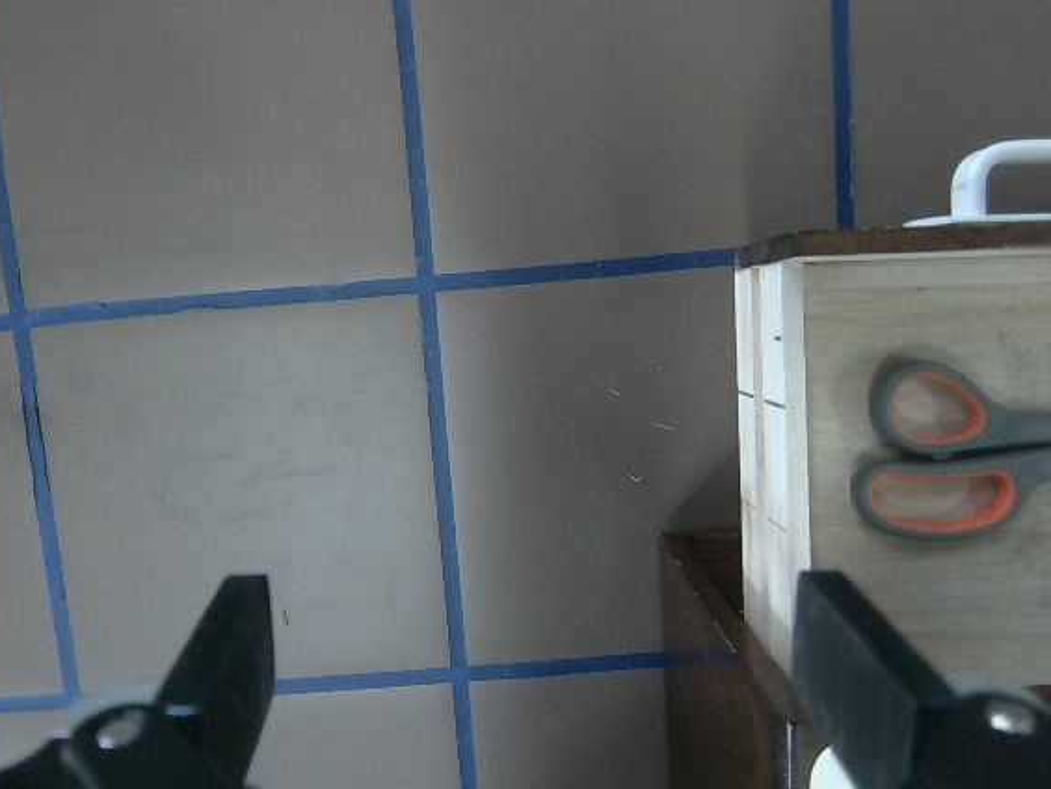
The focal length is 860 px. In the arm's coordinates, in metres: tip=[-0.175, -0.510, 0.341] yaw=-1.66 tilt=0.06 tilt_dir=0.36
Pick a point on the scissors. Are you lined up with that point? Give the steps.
Scissors: pixel (986, 453)
Where the gripper would land: (498, 412)
Gap right in the image: about 0.205 m
Gap up in the image: about -0.001 m
Image right, in the arm's axes = (cos(yaw), sin(yaw)) = (cos(-1.66), sin(-1.66)) = (-0.089, -0.996)
Image up, in the arm's axes = (-sin(yaw), cos(yaw)) = (0.996, -0.089)
Move = gap right * image right + gap up * image up = 0.205 * (-0.089, -0.996) + (-0.001) * (0.996, -0.089) = (-0.019, -0.204) m
Goal = tip + move = (-0.175, -0.510) + (-0.019, -0.204) = (-0.194, -0.714) m
Distance to move = sqrt((-0.019)^2 + (-0.204)^2) = 0.205 m
Lined up (within 0.02 m)? 0.205 >= 0.02, so no
